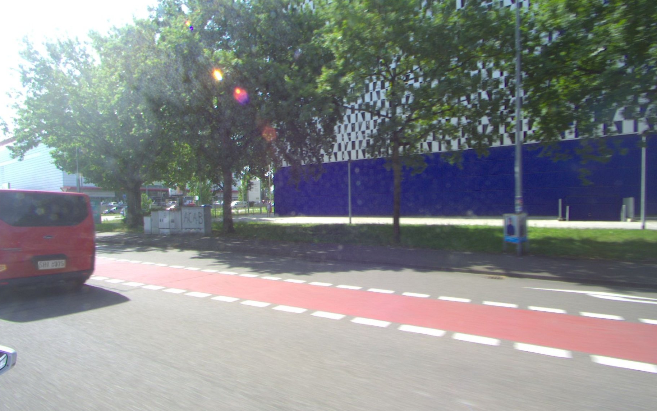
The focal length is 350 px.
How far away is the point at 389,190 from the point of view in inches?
1158

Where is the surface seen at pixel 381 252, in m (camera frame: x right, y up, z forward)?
(1.87, -1.59, 12.33)

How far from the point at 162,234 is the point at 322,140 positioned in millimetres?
11486

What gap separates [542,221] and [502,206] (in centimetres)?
409

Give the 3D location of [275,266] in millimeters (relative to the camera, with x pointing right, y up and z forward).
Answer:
(-1518, -1691, 10093)

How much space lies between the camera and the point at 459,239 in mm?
14899

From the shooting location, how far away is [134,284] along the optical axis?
7.62 metres

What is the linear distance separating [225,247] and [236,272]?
5612mm

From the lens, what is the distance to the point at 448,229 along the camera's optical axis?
17.8m

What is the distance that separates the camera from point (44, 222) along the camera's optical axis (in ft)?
24.3

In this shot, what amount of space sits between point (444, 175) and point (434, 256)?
55.8 ft

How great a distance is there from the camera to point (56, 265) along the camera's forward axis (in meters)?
6.54

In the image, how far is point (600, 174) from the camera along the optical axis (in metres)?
21.8

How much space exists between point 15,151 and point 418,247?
25675 mm

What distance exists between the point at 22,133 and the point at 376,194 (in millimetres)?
25044

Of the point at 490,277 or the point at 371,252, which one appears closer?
the point at 490,277

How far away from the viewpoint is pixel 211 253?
13.3 metres

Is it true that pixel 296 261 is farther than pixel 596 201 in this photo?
No

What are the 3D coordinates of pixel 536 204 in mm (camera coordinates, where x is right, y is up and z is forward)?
(13945, 89, 23654)

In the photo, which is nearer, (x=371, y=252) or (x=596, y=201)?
(x=371, y=252)

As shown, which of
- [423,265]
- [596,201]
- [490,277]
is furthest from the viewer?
[596,201]

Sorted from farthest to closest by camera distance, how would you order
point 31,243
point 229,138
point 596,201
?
point 596,201, point 229,138, point 31,243

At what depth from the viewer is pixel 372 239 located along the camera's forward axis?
52.3 feet
